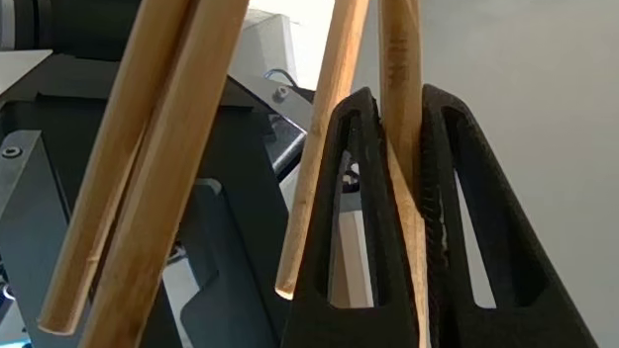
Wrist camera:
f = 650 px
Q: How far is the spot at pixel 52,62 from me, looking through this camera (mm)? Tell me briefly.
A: Estimated at 388mm.
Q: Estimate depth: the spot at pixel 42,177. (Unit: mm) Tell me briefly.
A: Somewhere near 369mm.
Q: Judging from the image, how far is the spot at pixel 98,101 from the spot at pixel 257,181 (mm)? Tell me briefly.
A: About 111mm.
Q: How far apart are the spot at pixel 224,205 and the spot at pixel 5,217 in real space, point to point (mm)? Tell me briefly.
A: Around 138mm.
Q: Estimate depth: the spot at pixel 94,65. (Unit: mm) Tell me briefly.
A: Estimated at 404mm.
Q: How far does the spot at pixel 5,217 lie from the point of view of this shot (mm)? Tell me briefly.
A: 417mm or so.
